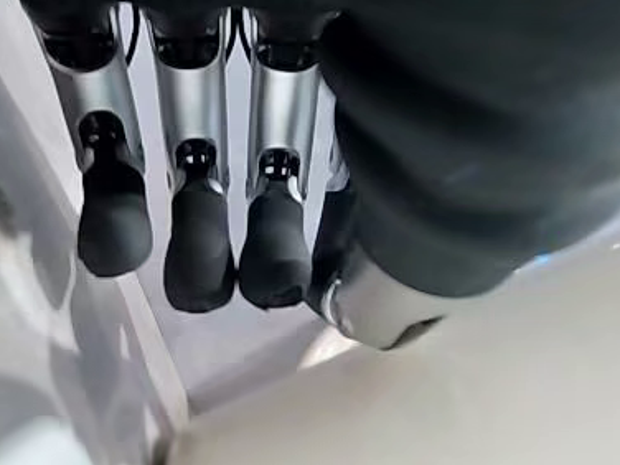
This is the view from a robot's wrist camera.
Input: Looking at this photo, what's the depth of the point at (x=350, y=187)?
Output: 0.11 m.
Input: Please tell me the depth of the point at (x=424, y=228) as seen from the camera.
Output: 0.08 m.
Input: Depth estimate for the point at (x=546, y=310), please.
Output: 0.16 m.
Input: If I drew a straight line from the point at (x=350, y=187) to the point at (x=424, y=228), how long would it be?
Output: 0.03 m.
